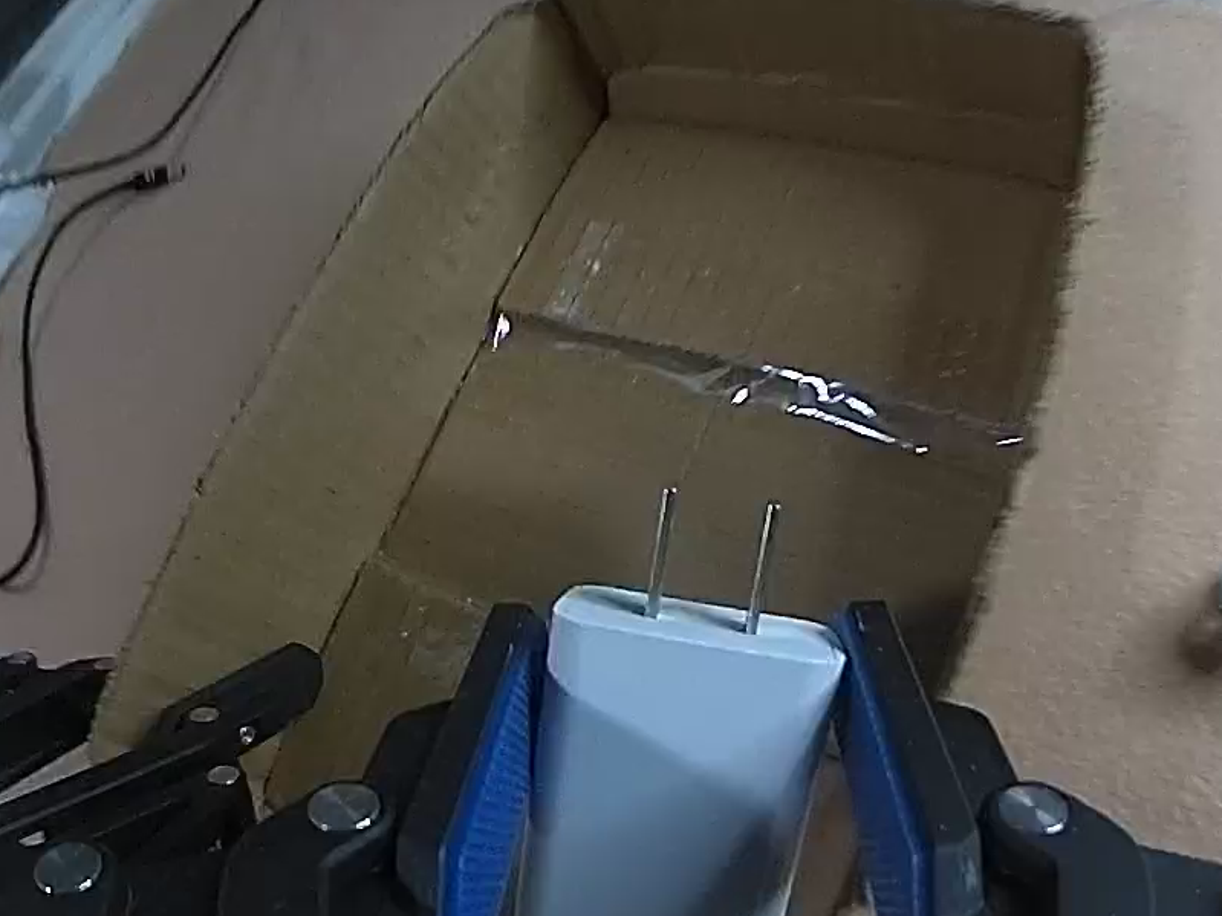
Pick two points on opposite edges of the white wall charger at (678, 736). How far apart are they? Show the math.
Actual span ≈ 3.5 cm
Endpoints: (539, 712), (821, 762)
Span in the image = √((821 - 539)² + (762 - 712)²) = 286 px
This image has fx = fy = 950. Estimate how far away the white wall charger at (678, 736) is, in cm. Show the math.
Distance from the camera = focal length · actual span / span in the image = 950 · 3.5 / 286 = 11.6 cm
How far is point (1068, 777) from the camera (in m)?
0.186
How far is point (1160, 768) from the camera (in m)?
0.181
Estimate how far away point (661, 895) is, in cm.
10.7
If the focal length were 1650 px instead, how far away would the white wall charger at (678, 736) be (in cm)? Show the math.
Distance from the camera = focal length · actual span / span in the image = 1650 · 3.5 / 286 = 20.2 cm
